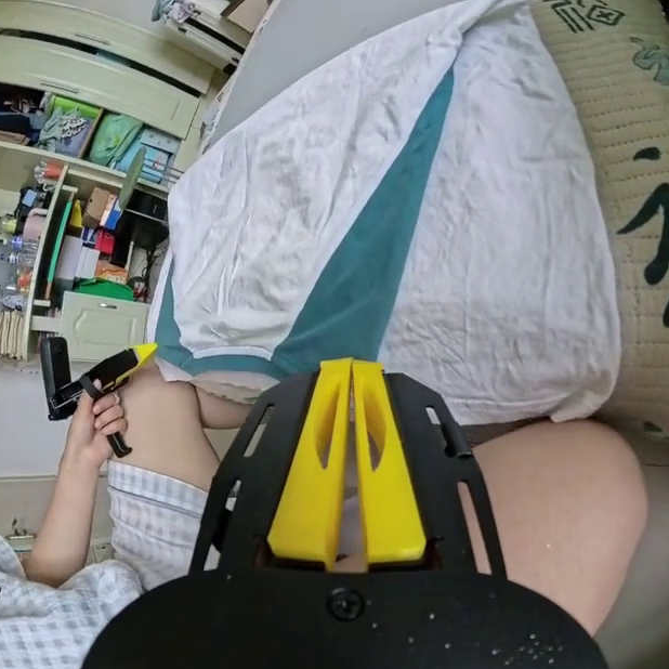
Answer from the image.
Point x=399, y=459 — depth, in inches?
3

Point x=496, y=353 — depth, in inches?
8

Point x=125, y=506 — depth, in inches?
16

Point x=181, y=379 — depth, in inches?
21

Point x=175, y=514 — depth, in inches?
17

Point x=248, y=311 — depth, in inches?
15

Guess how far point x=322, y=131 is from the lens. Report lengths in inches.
13

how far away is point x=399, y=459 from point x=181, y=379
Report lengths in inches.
22

